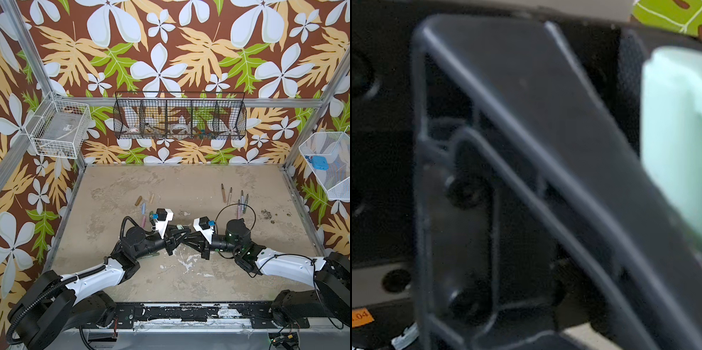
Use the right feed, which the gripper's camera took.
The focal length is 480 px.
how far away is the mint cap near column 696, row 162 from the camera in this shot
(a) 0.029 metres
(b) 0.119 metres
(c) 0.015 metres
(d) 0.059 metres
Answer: (d) 0.059 metres
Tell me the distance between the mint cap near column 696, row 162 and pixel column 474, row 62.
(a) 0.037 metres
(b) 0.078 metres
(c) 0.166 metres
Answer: (a) 0.037 metres
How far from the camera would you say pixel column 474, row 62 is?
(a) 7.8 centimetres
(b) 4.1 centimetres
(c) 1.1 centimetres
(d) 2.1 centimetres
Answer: (a) 7.8 centimetres
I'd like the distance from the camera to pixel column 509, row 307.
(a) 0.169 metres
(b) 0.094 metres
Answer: (b) 0.094 metres
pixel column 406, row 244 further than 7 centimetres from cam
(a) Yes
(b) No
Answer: (a) Yes
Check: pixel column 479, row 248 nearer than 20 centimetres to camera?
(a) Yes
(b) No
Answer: (a) Yes
